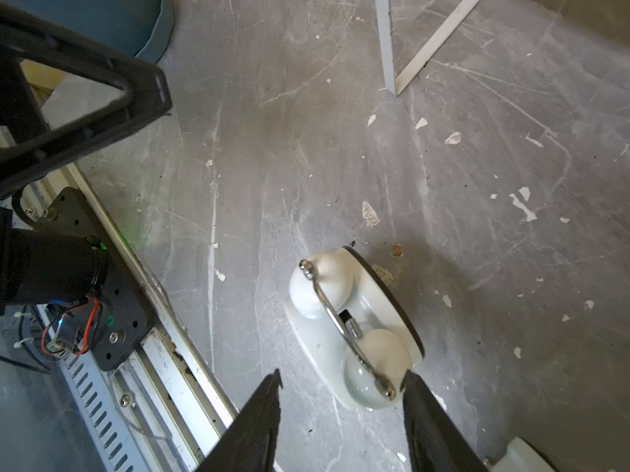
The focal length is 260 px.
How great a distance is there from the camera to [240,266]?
252 mm

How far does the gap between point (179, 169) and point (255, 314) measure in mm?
169

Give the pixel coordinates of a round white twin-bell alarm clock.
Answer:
(353, 323)

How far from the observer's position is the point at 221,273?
0.845ft

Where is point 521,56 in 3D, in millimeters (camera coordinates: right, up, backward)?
(167, 136, -203)

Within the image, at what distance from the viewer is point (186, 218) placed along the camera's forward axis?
281mm

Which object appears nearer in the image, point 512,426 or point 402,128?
point 512,426

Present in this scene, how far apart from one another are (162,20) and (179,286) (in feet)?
0.935

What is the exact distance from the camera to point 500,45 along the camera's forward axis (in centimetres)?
20.9

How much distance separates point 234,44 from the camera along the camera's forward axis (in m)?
0.301

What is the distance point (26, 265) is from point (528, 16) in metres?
0.450

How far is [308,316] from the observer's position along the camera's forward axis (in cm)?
12.8

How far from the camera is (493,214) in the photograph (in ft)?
0.625

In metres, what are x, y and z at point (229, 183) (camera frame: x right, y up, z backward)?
(-0.083, 0.048, -0.272)

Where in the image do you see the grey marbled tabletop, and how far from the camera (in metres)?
(543, 135), 0.188 metres

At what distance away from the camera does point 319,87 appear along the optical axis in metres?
0.257

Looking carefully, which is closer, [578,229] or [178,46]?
[578,229]

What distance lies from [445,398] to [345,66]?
0.276 m

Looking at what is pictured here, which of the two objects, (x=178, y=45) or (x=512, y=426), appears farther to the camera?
(x=178, y=45)
